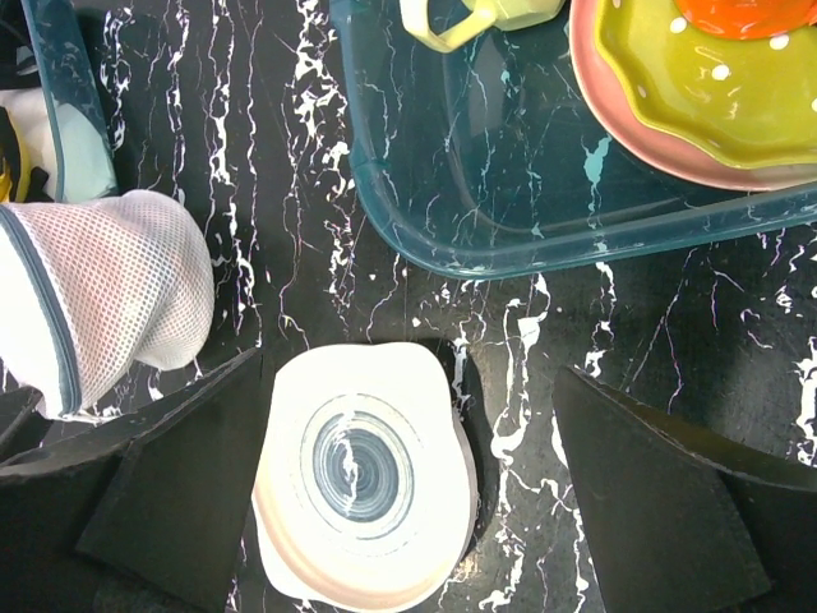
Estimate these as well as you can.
Operator: Measure the gap from the fingertips to the orange cup. Reply in plain English.
Robot: 240 millimeters away.
